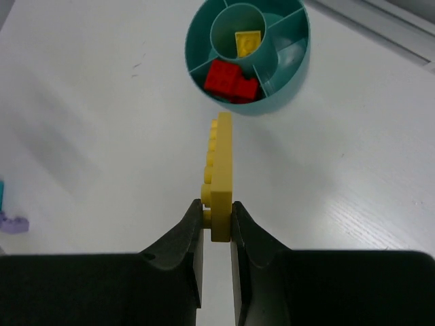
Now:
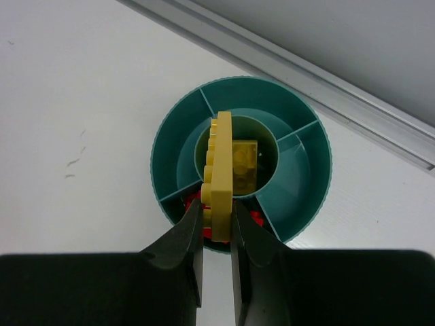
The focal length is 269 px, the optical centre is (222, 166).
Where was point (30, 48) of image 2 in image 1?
out of view
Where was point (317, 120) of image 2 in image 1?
[302, 8]
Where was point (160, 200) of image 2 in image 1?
[190, 72]
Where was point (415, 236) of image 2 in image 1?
[394, 117]
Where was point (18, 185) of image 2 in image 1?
[102, 82]
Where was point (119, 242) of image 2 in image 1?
[167, 121]
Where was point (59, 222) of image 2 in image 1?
[128, 108]
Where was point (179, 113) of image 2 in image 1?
[205, 12]
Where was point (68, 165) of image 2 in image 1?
[133, 67]
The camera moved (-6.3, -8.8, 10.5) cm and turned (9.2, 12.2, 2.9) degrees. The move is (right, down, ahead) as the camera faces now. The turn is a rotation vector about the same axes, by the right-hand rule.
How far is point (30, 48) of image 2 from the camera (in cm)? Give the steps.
In image 1: out of view, so can't triangulate
Estimated depth: about 37.1 cm
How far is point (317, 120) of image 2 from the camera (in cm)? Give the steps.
In image 1: (302, 8)
Lens distortion: small
Corrected for the turn = (302, 8) rotated by (-9.2, -12.2, -2.9) degrees = (233, 64)
Parallax in x = 233 - 317 = -84 px
Pixels from centre = 233 - 222 = 11 px
Depth = (focal length * move right - pixels from centre * move ahead) / parallax = (269 * (-6.3) - 11 * 10.5) / (-84) = (-1694.7 - 115.5) / (-84) = -1810.2 / (-84) = 21.6 cm
